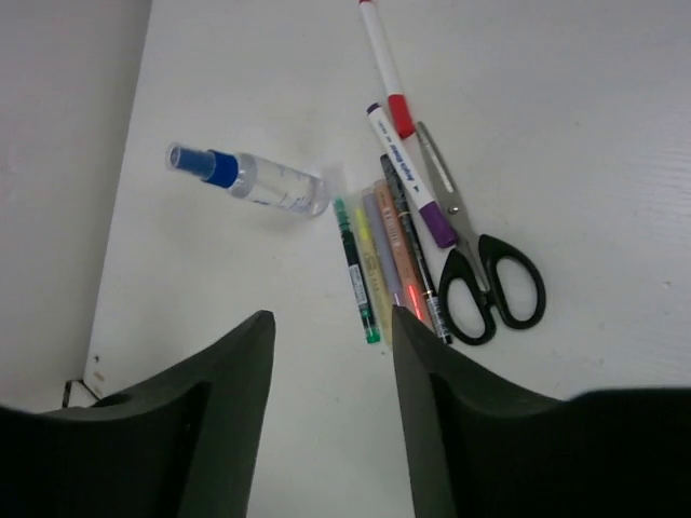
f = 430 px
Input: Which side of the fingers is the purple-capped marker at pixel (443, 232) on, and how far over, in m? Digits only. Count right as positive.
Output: +0.067
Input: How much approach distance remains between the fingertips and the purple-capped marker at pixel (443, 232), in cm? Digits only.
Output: 10.9
